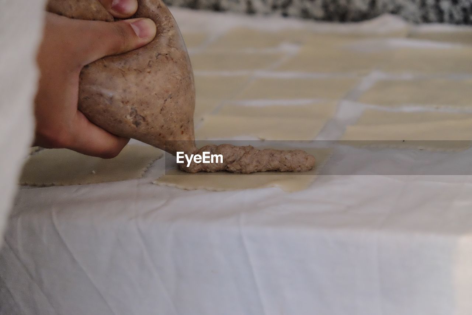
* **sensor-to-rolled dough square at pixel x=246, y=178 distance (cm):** 53
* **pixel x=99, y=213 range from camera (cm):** 50
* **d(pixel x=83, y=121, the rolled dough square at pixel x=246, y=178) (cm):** 12
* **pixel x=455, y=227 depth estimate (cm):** 45
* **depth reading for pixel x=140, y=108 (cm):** 51
